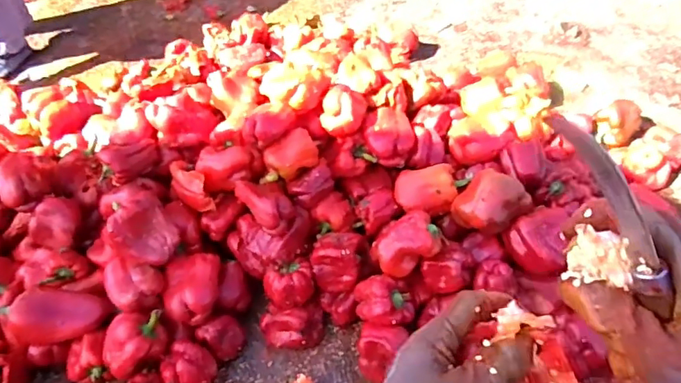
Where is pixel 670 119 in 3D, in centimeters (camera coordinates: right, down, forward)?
(66.0, -14.4, 104.6)

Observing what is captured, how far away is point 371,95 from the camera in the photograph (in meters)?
0.86

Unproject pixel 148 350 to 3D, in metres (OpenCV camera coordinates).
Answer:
(-0.266, 0.221, 0.706)

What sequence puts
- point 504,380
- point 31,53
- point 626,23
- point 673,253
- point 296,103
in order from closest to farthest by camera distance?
1. point 673,253
2. point 504,380
3. point 296,103
4. point 31,53
5. point 626,23

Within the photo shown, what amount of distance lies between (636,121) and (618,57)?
9.16 inches

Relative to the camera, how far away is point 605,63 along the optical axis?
1153 mm

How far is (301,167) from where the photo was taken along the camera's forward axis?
797mm

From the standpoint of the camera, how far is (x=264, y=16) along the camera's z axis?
124.6cm

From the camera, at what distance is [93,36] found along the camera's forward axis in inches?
45.92

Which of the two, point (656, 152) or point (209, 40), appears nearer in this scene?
point (656, 152)

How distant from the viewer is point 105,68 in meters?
1.12

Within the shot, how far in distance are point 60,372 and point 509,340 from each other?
68.3 cm

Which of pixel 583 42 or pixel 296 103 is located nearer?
pixel 296 103

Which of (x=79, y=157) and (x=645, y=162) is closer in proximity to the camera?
(x=79, y=157)

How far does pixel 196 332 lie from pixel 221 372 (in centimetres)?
7.2

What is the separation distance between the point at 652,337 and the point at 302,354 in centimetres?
61.1

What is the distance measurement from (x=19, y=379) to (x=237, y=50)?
2.326ft

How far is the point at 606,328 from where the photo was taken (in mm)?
262

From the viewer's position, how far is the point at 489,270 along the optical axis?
756 millimetres

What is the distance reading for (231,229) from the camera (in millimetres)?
821

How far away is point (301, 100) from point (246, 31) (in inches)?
18.05

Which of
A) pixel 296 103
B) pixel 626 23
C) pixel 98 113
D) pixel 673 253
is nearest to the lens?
pixel 673 253

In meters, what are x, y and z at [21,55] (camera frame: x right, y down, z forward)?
(-0.684, -0.290, 1.069)
